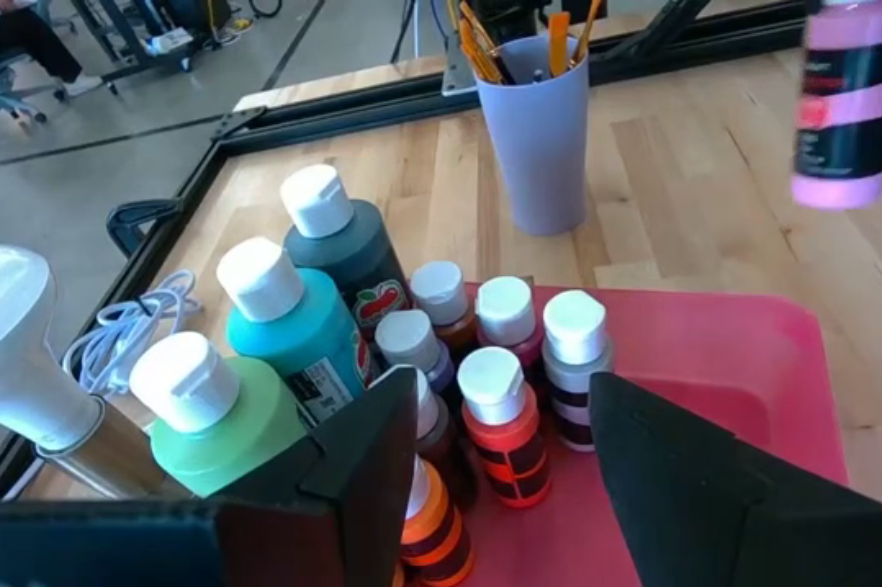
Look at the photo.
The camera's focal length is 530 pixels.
sideways + vertical offset from gripper axis to the pink paint bottle @ 861,31
Answer in mm.

129 mm to the right and 80 mm up

What's the left-right, up-down, front-back correction to get the jaws on the cup? Answer in mm.

40 mm to the right, 53 mm up and 270 mm forward

how far till the fingertips are even with the pink tray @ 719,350
Answer in mm.

about 164 mm

How far forward until the jaws are level with the pink paint bottle @ 861,31? Answer in mm.

about 106 mm

which way to nudge the arm for the pink tray, left or right

right

